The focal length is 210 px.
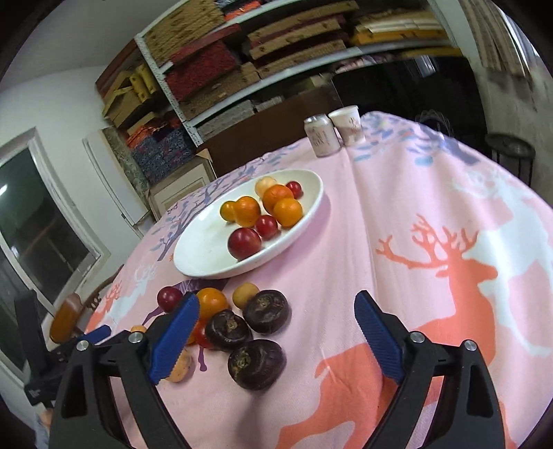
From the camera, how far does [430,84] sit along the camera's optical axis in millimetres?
710

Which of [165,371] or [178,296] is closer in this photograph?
[165,371]

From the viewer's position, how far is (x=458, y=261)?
0.131 metres

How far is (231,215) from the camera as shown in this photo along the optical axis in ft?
1.133

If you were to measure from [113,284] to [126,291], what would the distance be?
12.1 centimetres

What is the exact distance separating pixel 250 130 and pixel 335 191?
3.367ft

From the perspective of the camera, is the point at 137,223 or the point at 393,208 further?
the point at 137,223

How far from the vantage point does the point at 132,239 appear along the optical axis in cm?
129.6

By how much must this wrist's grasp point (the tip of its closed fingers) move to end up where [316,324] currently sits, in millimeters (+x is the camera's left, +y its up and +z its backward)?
(-30, -35, -32)

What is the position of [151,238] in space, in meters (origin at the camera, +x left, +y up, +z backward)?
(0.391, -0.007, -0.575)

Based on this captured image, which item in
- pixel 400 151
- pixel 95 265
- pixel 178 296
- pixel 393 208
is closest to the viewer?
pixel 393 208

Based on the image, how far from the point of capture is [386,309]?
13.8cm

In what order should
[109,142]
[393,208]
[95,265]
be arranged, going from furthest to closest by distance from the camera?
[109,142] → [95,265] → [393,208]

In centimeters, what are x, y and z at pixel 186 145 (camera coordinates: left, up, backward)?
(64.6, 63.8, -130.3)

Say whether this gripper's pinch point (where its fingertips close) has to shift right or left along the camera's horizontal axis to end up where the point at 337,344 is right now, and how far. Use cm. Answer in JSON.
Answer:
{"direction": "right", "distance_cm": 4.3}

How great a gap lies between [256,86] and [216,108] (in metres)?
0.279

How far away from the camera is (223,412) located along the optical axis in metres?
0.124

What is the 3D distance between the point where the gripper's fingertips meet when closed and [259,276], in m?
0.117

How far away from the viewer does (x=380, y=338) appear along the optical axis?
3.02 inches

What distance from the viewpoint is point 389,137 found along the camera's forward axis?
36.2cm

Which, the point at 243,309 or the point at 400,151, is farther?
the point at 400,151

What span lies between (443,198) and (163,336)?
0.274 m

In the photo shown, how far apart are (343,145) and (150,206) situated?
59.33 inches

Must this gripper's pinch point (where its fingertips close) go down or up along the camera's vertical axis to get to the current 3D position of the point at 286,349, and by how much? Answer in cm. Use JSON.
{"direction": "down", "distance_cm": 5.6}

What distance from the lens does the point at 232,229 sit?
353 millimetres

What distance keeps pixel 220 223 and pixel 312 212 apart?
21.3 cm

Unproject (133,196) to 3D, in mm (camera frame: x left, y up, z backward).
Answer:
(1120, 307, -1354)
